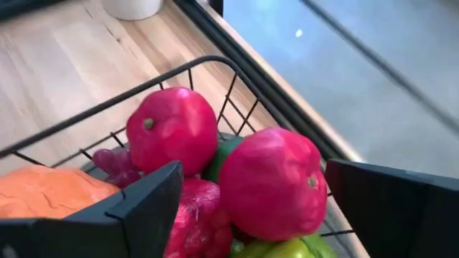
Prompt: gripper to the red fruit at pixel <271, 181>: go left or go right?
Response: That's right.

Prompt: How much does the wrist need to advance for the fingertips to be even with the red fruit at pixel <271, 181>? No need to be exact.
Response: 0.01 metres along the approach axis.

